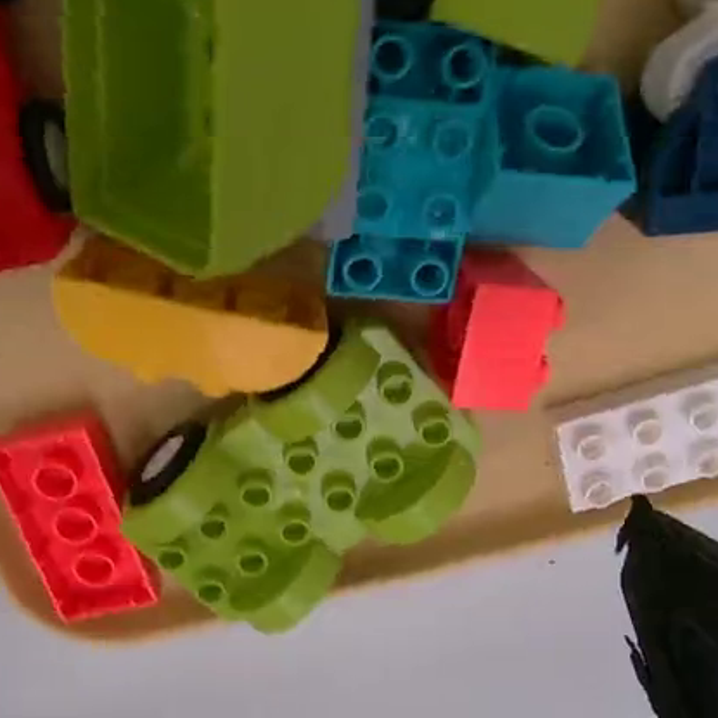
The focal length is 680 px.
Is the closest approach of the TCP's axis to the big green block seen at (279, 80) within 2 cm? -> No.
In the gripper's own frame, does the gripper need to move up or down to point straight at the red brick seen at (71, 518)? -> Down.
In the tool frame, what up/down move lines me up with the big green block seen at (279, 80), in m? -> Up 0.06 m.
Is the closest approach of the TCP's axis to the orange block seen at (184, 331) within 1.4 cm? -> No.
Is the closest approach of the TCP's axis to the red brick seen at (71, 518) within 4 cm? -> No.
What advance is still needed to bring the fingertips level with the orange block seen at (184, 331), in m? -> 0.07 m.
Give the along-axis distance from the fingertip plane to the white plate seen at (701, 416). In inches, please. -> 4 in.
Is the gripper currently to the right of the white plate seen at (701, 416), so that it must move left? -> No.
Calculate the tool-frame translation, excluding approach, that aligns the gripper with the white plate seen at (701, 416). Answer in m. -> Right 0.12 m, down 0.04 m.
